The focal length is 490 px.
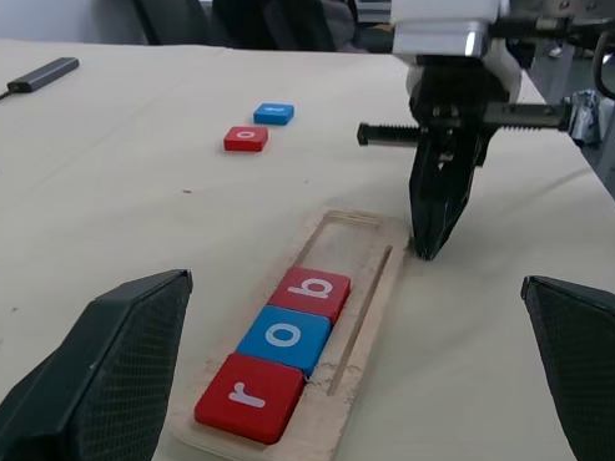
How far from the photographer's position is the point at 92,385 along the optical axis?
6.2 centimetres

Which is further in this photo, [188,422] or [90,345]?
[188,422]

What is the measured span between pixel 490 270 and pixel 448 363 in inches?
3.18

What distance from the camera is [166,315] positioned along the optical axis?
88 mm

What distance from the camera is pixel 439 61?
0.818 ft

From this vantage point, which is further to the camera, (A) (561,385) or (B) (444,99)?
(B) (444,99)

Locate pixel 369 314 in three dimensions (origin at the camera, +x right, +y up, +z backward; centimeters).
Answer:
(3.0, -4.1, -23.7)

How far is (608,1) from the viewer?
0.889 ft

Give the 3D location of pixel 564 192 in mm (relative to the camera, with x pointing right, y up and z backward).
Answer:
(187, 28, -352)

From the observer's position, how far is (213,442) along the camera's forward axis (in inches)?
7.02

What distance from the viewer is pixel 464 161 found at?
27.8 centimetres

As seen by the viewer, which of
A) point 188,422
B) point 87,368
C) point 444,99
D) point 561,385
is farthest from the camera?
point 444,99

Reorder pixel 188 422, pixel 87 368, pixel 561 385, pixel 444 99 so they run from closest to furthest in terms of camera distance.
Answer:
pixel 87 368 < pixel 561 385 < pixel 188 422 < pixel 444 99

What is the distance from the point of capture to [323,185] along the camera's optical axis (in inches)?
14.31

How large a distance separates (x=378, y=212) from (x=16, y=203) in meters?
0.251

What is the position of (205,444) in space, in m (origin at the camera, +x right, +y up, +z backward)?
(-0.038, -0.079, -0.179)

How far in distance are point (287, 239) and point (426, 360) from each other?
118 millimetres

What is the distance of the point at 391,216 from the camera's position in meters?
0.322

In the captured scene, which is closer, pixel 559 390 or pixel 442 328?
pixel 559 390

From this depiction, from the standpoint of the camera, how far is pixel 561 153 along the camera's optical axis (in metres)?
0.408

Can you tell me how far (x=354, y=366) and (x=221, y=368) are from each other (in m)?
0.056

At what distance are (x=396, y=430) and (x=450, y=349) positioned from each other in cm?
5.4

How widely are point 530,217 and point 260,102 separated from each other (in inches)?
12.14
